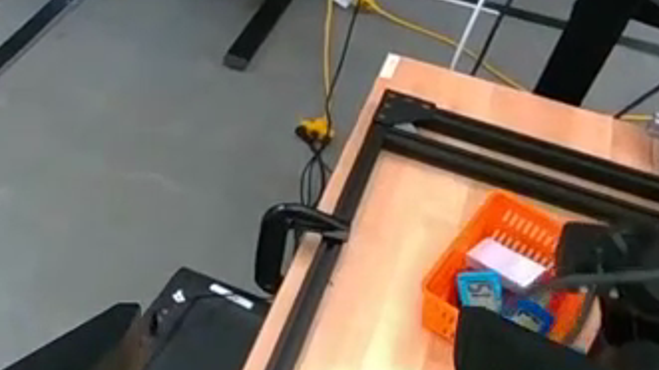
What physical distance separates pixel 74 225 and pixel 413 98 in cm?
118.7

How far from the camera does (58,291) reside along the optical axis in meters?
1.50

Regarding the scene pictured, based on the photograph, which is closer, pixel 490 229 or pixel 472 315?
pixel 472 315

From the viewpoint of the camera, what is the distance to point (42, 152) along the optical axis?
5.937 feet

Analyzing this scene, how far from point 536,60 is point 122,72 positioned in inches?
57.48

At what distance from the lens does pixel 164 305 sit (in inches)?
37.51

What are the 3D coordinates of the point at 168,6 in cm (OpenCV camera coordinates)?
(-61.2, -67.2, 240.4)

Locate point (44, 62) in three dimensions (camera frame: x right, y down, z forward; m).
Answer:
(-0.964, -0.417, 2.091)

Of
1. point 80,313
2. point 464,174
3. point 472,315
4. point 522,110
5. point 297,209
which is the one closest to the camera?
point 472,315

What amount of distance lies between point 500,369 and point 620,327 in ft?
1.46

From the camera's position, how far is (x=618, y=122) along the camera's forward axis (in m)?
0.82

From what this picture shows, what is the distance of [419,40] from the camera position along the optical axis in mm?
2445

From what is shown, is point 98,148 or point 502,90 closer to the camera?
point 502,90

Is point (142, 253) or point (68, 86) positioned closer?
point (142, 253)

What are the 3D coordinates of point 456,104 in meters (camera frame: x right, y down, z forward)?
(0.147, -0.094, 0.798)

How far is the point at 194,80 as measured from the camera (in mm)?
2126

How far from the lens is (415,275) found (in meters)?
0.62

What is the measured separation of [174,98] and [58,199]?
53.5 centimetres

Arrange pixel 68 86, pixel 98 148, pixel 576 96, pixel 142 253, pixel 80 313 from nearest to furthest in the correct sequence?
pixel 576 96, pixel 80 313, pixel 142 253, pixel 98 148, pixel 68 86

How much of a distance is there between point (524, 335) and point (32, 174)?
186.5 cm

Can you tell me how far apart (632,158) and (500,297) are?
0.31 metres

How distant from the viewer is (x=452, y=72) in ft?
2.76

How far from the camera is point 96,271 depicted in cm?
155.5
